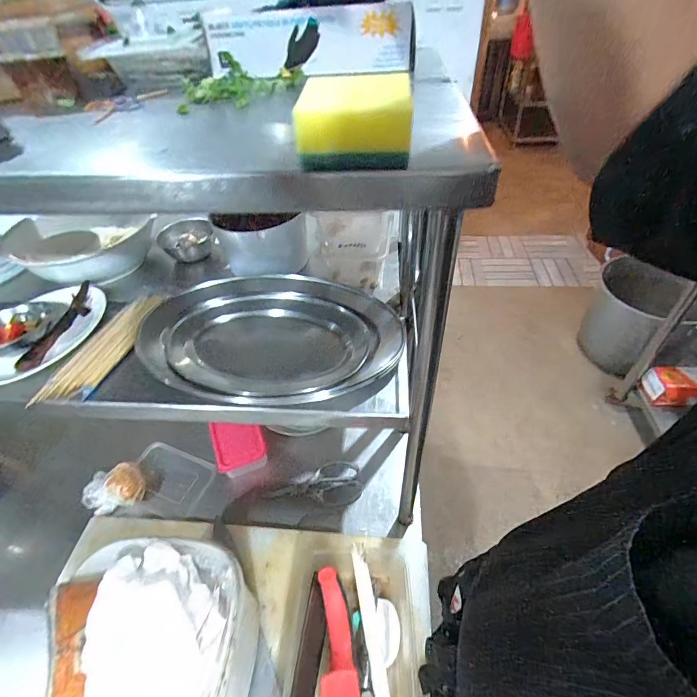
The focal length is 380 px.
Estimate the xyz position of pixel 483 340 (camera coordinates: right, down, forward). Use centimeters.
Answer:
(74.4, -4.5, 209.5)

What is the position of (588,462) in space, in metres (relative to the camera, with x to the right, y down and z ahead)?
(0.964, 0.457, 1.532)

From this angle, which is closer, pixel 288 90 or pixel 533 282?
pixel 288 90

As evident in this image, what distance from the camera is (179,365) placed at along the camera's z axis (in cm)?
50.3

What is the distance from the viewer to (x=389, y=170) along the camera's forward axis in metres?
0.239

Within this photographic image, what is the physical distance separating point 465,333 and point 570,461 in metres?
0.812

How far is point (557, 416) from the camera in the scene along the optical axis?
1.685 metres

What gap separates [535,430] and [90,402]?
164.6cm

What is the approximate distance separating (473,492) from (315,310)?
1.244m

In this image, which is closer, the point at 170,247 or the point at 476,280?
the point at 170,247

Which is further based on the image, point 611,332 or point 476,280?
point 476,280

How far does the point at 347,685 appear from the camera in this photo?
457mm

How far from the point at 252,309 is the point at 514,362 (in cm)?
180.9

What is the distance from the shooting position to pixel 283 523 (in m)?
0.673

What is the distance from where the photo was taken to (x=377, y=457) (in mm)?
752

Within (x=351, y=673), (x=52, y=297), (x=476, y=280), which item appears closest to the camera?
(x=351, y=673)

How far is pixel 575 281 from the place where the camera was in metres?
2.529

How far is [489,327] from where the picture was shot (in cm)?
211.2

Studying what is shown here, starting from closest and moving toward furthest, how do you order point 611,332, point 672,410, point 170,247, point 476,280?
point 170,247
point 672,410
point 611,332
point 476,280

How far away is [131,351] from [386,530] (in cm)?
50.1

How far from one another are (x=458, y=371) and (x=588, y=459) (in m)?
0.696

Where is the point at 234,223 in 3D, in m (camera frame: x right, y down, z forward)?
(-0.176, -0.193, 0.591)

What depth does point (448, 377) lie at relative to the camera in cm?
197.9
